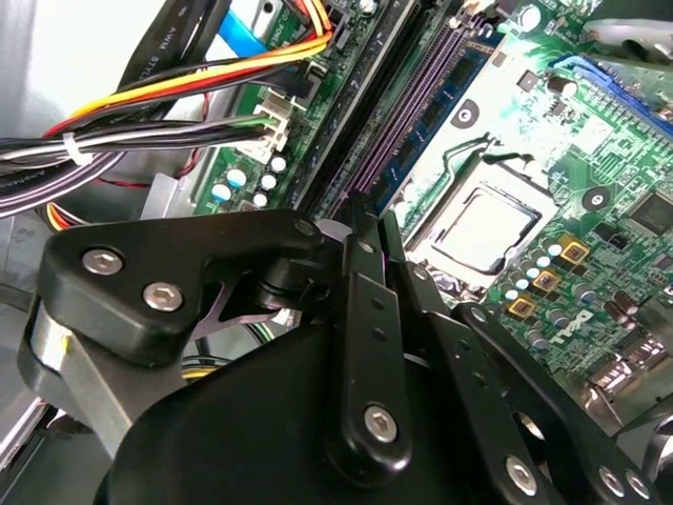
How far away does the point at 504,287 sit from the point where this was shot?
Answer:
Around 205 millimeters.
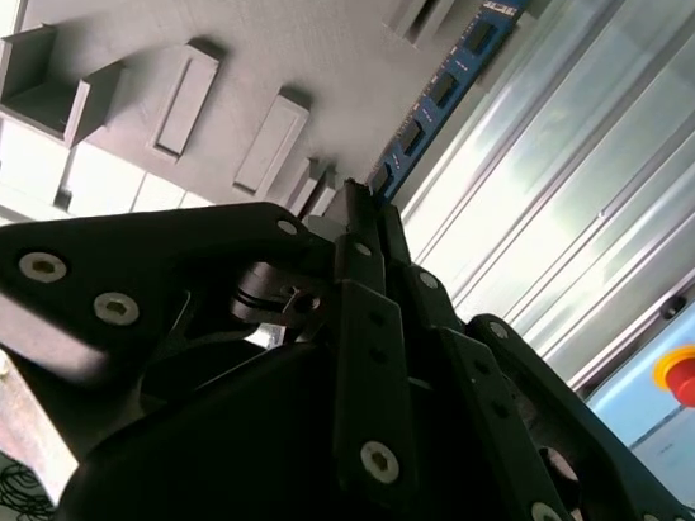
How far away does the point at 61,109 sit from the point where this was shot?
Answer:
Around 230 millimeters.
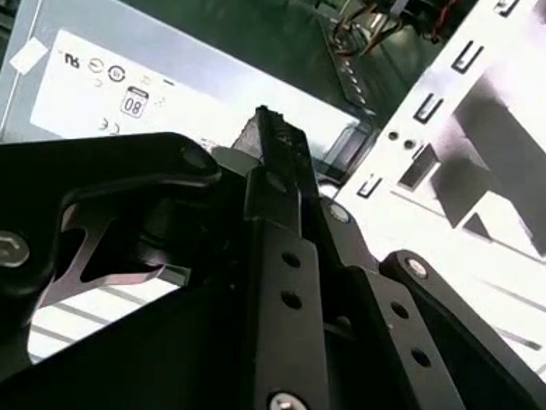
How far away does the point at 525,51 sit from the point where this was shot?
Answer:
Around 361 millimeters.
